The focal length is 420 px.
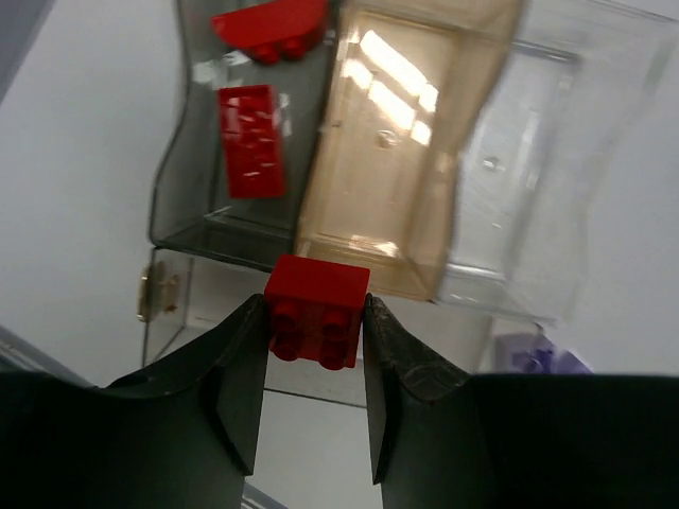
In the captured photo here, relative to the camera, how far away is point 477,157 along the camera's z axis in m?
0.272

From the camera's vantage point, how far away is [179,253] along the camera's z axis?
0.955ft

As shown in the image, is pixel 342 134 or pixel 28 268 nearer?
pixel 342 134

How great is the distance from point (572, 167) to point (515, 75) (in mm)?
71

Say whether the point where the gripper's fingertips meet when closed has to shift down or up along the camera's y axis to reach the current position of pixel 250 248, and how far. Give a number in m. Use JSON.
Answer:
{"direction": "up", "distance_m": 0.023}

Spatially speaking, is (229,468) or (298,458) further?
(298,458)

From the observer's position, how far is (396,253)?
288mm

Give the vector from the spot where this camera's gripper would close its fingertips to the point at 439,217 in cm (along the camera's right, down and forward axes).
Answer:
(6.8, -4.0, 9.1)

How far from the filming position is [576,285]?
0.294 m

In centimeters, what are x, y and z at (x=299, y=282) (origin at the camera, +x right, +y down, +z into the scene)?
(-1.1, 0.8, 13.8)

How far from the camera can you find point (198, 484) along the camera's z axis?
73mm

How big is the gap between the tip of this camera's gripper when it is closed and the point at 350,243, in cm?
14.3

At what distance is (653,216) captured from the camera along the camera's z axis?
0.280 m

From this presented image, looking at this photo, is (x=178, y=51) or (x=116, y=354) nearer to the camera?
(x=178, y=51)

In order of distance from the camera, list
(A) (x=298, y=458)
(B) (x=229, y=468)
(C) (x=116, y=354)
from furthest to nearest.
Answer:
(A) (x=298, y=458)
(C) (x=116, y=354)
(B) (x=229, y=468)

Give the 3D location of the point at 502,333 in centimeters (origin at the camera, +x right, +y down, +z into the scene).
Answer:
(12.5, 5.5, 30.5)

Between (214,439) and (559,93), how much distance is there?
0.930ft

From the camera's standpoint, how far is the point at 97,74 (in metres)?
0.262

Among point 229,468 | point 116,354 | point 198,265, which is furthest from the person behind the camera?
point 116,354

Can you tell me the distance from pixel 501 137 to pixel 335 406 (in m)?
0.229

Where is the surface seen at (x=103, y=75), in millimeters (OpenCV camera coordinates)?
(-145, -116, 262)

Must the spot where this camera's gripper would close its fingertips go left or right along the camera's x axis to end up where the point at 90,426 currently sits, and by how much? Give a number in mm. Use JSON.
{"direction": "left", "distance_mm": 20}

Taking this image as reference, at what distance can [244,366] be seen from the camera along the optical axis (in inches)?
4.03

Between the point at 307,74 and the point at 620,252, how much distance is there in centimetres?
24.5

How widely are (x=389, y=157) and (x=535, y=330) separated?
0.165m

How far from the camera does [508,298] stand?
11.69 inches

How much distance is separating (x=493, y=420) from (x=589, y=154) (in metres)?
0.291
